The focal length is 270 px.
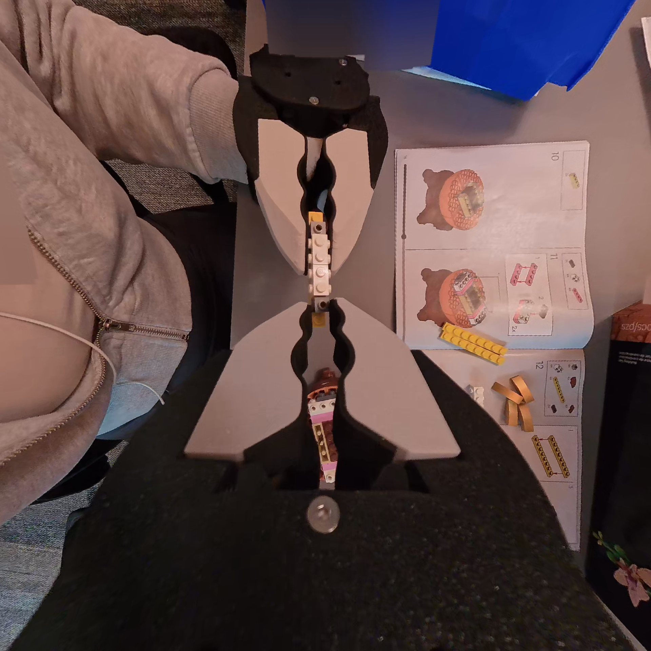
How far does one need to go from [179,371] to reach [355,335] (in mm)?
304

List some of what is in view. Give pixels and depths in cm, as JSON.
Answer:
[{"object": "yellow plate", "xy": [472, 343], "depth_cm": 26.0}, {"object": "booklet", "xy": [493, 247], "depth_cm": 26.4}]

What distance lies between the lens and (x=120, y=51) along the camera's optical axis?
22.6 centimetres

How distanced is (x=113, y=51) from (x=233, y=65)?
4.90 inches

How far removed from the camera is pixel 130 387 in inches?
11.22

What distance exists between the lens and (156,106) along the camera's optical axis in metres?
0.230

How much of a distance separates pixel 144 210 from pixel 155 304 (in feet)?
0.883

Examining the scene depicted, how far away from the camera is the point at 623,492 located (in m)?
0.236

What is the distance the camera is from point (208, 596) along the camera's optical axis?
1.58 inches

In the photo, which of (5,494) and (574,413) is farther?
(574,413)

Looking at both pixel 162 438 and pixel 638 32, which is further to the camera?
pixel 638 32

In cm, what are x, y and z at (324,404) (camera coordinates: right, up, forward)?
(-0.1, -6.3, 21.7)

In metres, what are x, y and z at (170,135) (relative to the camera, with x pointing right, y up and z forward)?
(-0.138, 0.168, 0.242)

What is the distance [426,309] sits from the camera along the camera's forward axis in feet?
0.872

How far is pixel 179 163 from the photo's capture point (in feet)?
0.863

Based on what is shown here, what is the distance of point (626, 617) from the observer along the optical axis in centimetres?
22.5

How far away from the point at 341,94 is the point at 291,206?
0.084 meters

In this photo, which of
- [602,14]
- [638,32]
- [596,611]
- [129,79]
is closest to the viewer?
[596,611]
